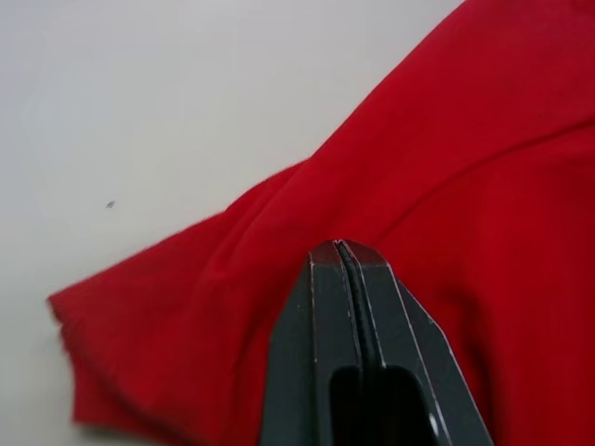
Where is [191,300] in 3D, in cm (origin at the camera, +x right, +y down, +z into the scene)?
(-2.6, 1.9, 8.8)

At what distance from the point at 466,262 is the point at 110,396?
0.090 metres

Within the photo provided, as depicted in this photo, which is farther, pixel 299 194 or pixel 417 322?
pixel 299 194

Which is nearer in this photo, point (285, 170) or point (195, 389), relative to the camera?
point (195, 389)

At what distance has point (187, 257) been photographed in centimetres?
9.8

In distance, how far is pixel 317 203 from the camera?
10.5 cm

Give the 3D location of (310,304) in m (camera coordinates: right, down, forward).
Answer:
(0.002, 0.015, 0.066)

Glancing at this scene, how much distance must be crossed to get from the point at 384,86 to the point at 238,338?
10.2 cm

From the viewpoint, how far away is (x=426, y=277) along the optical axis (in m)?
0.094

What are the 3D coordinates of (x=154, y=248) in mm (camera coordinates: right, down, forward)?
(-39, 7, 101)

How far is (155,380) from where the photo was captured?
7.6cm

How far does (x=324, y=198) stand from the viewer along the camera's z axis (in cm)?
10.6

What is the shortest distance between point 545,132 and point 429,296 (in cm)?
8.5

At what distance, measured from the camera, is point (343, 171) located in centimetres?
11.1

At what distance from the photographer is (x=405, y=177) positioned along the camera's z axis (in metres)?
0.114

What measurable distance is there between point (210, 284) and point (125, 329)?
0.070 ft

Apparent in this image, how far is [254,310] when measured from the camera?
0.085 metres

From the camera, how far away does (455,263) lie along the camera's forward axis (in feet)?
0.313

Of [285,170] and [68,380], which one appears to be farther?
[285,170]

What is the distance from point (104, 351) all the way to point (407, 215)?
3.41 inches
